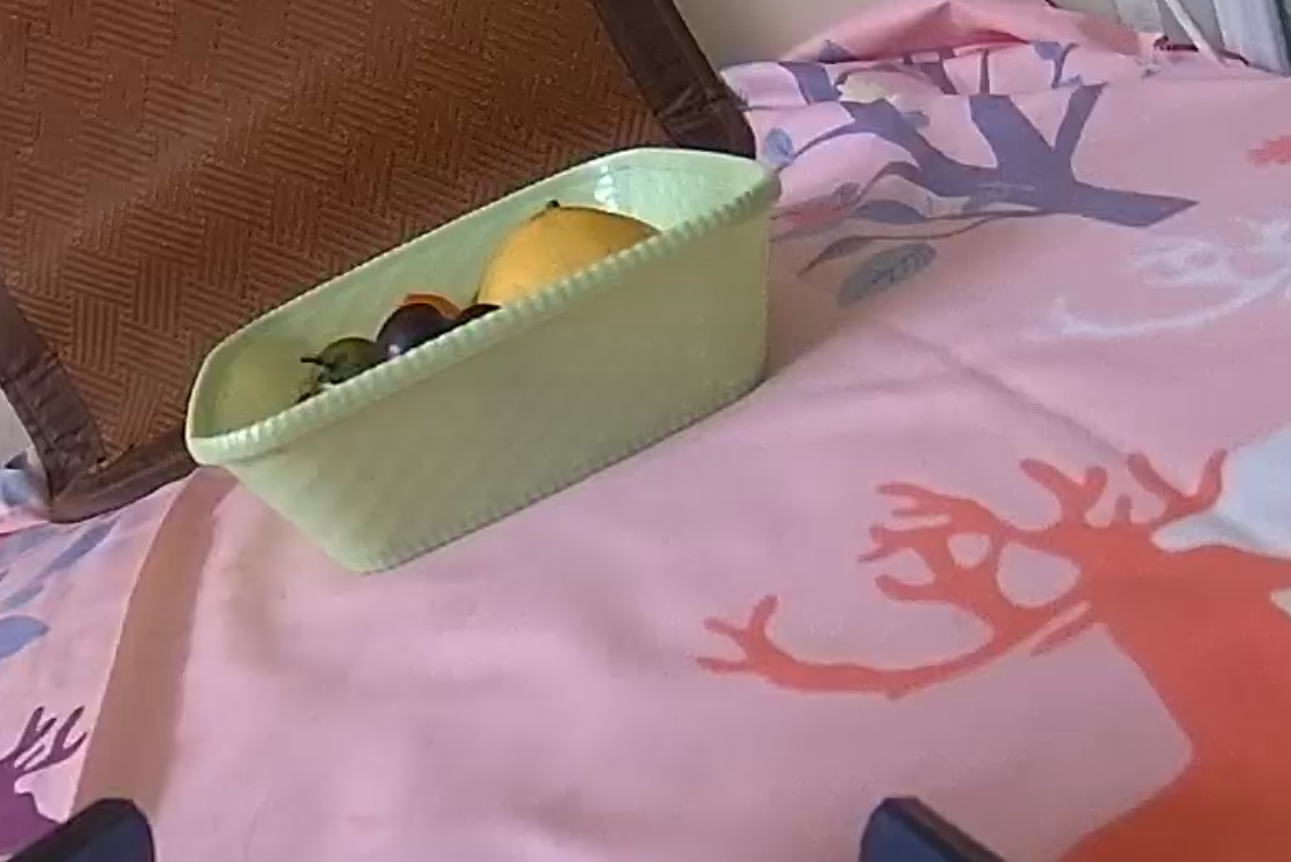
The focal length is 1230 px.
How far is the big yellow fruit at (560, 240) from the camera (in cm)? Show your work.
Physical span ≈ 4.2 cm
Endpoints: (481, 278), (618, 213)
Apparent span = √((618 - 481)² + (278 - 213)²) = 152 px
Depth = focal length × physical span / apparent span = 1230 × 4.2 / 152 = 34.0 cm
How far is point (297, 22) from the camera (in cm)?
54.6
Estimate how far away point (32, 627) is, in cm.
42.3
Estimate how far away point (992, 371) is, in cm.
27.8
